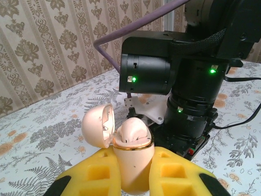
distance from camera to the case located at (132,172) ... 7 centimeters
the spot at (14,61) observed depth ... 50 centimeters
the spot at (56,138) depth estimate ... 39 centimeters
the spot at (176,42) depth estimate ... 16 centimeters
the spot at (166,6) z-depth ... 13 centimeters
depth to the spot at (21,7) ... 46 centimeters
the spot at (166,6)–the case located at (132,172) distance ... 13 centimeters
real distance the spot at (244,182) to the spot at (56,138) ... 40 centimeters
